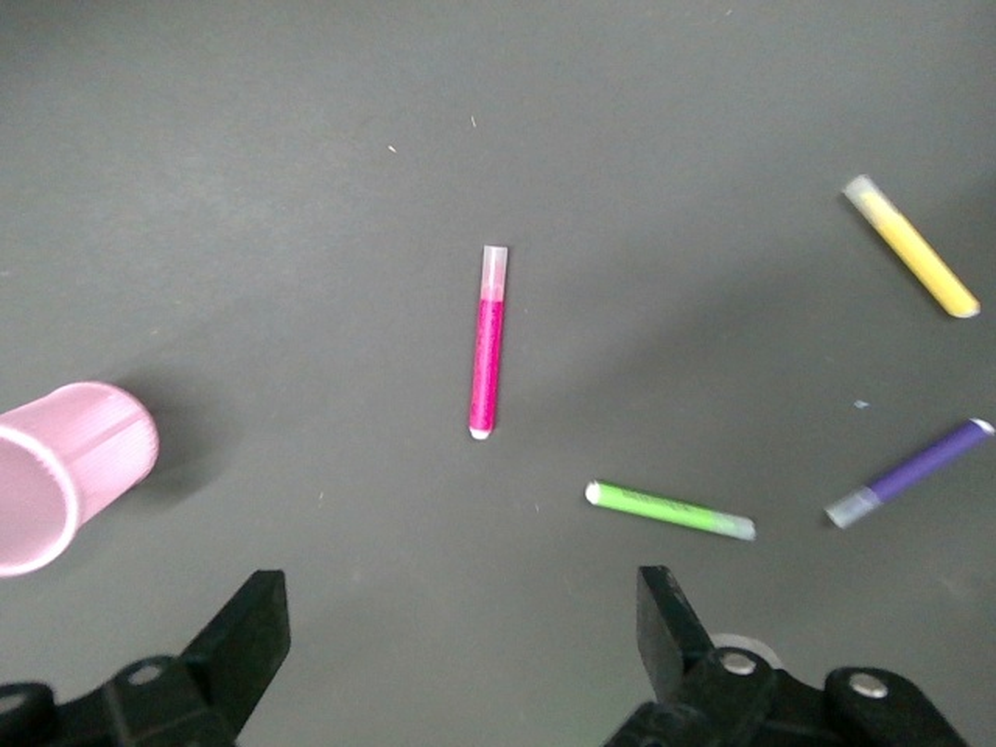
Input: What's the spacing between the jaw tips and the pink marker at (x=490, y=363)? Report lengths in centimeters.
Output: 26.3 cm
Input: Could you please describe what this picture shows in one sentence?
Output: Four capped markers in pink, yellow, green and purple lie scattered on a grey surface beside a pink cup on its side, with black gripper fingers visible at the bottom.
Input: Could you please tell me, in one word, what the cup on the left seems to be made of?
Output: Plastic
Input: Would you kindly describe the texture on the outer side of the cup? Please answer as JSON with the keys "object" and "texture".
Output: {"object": "cup", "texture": "fine ridges"}
